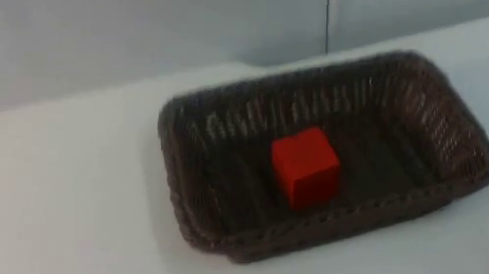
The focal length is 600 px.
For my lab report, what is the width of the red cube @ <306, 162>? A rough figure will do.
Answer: 6 cm
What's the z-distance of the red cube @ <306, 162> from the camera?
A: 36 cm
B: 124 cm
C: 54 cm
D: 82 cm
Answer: C
